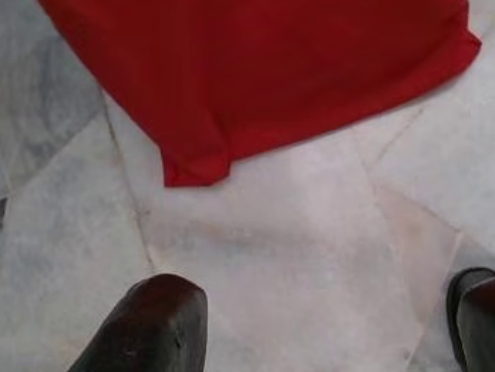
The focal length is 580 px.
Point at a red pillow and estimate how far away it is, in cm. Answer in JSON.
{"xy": [243, 39], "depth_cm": 48.2}
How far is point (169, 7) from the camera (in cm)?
43.8
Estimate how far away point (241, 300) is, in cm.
64.7
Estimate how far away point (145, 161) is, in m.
0.65
